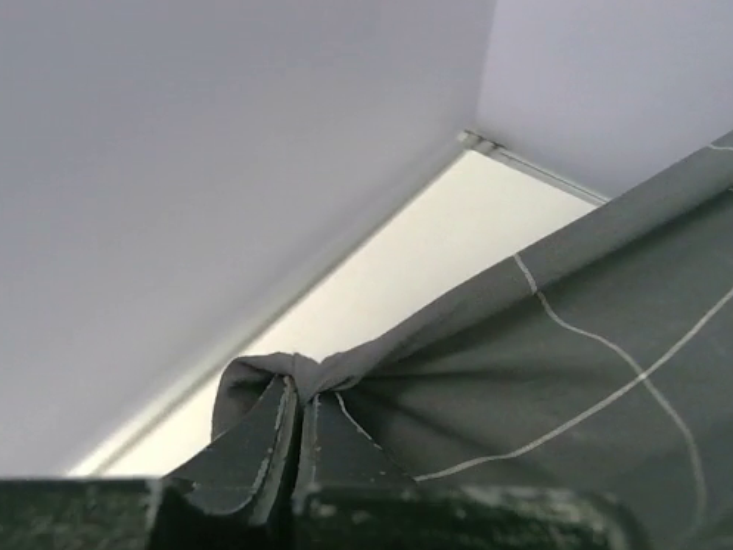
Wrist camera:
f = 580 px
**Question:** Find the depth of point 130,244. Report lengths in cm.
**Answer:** 51.4 centimeters

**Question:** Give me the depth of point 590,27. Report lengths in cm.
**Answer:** 81.4 centimeters

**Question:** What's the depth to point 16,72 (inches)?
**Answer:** 14.5 inches

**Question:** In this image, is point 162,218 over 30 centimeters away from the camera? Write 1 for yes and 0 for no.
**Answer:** 1

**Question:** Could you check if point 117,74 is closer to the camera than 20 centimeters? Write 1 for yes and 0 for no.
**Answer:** 0

